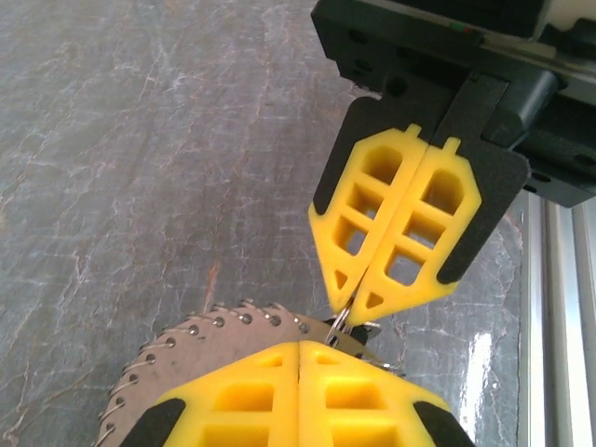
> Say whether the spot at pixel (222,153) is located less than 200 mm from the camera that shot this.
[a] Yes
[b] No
b
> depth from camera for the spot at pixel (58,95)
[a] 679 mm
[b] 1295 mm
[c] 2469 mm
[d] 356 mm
d
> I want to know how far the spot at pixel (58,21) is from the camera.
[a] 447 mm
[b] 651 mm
a
